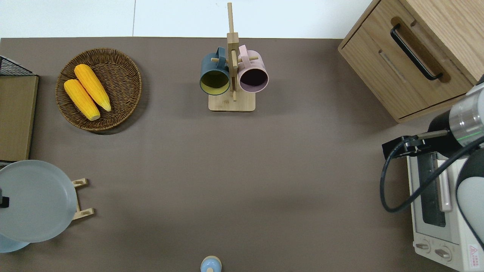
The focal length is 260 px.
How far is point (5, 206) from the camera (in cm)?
53.6
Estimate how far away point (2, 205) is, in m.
0.529
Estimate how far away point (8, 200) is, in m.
0.537
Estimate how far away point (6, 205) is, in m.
0.540
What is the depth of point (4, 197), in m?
0.530
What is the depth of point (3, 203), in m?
0.525
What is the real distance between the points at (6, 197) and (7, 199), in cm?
0.5
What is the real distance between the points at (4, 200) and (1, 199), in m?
0.008
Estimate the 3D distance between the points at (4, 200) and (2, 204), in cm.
0.9
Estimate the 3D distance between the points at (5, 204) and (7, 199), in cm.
1.1
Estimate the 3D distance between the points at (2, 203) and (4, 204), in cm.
1.6
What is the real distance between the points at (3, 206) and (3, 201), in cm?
1.3
